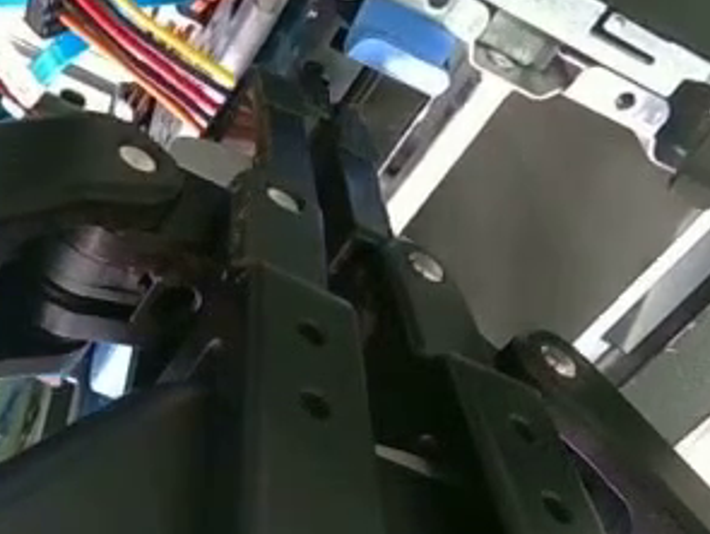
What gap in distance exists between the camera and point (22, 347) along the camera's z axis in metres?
0.106

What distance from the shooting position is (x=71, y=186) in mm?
103

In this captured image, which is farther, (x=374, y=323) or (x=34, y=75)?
(x=34, y=75)

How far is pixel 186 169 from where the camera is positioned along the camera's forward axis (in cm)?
12.6

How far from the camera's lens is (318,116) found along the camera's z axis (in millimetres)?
156

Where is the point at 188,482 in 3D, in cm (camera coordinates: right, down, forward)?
(-1.4, 1.8, 8.1)

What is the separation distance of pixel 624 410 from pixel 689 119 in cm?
5.4

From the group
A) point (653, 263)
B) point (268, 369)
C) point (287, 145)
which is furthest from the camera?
point (653, 263)

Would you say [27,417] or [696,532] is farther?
[27,417]

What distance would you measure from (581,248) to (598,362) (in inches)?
1.14

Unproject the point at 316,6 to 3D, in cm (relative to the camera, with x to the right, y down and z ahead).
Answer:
(-0.6, -4.3, 15.4)

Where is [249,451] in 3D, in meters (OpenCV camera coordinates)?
(-0.009, 0.015, 0.077)

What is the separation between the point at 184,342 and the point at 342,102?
0.066 m

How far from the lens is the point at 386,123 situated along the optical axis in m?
0.165

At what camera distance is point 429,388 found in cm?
11.1

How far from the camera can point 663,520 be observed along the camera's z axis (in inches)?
4.34

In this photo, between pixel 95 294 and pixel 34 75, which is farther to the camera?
pixel 34 75

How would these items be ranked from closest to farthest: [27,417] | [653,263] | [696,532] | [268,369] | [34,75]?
[268,369], [696,532], [653,263], [34,75], [27,417]

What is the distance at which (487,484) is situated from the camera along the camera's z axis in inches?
3.66

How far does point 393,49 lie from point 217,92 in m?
0.030

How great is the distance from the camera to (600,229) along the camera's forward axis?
198 mm

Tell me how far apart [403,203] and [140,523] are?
10.6 cm

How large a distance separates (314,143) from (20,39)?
13.0 centimetres
